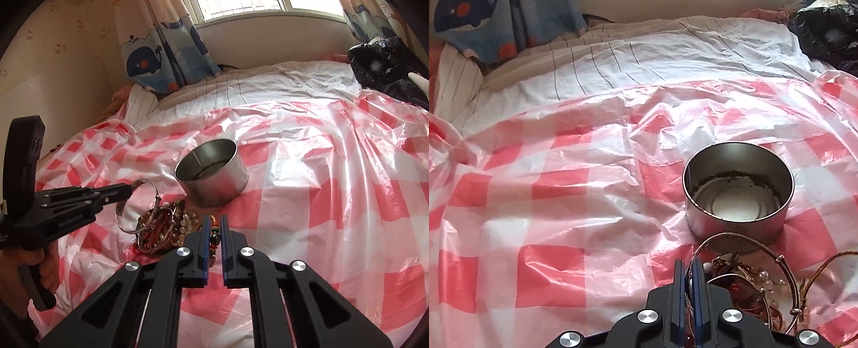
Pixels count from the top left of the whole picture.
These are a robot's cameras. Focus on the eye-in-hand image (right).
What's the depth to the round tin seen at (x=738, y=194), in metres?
It's 0.244 metres away.

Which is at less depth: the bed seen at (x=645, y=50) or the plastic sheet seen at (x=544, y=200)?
Closer: the plastic sheet

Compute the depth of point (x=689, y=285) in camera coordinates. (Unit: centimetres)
That's 10.1 centimetres.

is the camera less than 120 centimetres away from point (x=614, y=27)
Yep.

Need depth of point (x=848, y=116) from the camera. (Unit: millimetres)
Roughly 347 millimetres from the viewpoint.

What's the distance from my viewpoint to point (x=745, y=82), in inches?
The camera is 17.7 inches from point (x=745, y=82).

